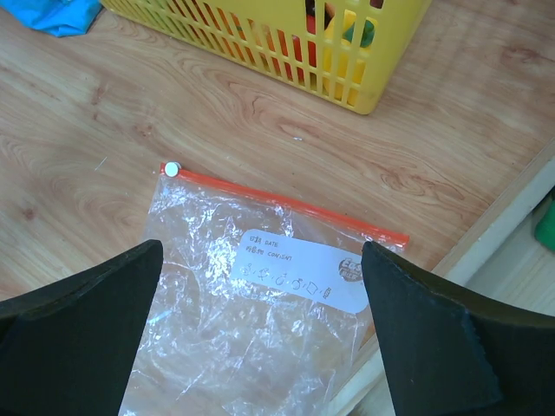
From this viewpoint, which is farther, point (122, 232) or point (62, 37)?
point (62, 37)

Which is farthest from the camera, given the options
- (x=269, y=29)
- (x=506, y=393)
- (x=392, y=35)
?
(x=269, y=29)

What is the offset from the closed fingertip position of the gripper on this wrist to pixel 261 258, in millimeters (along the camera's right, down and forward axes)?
(-7, 33, 188)

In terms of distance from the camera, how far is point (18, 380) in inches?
2.66

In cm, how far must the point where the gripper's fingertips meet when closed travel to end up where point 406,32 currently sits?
17.0

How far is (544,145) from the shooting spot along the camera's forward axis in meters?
0.336

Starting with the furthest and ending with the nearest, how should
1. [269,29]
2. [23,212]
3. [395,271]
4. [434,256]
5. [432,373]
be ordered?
[23,212] → [434,256] → [269,29] → [395,271] → [432,373]

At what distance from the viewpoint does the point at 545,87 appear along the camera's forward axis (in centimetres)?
35.0

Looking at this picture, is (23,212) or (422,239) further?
(23,212)

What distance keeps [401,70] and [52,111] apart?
1.431 feet

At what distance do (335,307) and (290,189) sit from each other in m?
0.132

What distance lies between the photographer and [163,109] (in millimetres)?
409

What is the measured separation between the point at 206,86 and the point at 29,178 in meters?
0.247

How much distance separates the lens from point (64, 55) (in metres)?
0.453

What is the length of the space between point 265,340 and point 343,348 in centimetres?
7.5

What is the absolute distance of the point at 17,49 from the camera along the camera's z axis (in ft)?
1.533

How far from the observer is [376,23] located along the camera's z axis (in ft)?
0.681

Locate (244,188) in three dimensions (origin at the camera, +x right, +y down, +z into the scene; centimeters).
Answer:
(-3.1, -1.8, 35.2)

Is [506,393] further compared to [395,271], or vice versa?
[395,271]

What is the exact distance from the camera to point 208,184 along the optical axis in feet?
1.172

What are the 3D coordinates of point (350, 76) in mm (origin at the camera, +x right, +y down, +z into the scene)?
(66, -113, 294)

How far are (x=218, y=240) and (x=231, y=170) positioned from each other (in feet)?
0.261

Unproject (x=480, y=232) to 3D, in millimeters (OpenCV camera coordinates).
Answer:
(191, 25, 311)

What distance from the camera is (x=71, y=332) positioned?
0.084m

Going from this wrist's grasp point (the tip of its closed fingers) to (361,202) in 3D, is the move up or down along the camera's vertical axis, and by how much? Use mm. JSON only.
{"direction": "up", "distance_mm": 23}

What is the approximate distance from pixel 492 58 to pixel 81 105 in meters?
0.493

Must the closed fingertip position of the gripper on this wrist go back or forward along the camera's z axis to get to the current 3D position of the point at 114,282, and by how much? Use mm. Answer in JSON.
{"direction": "back", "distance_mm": 42}
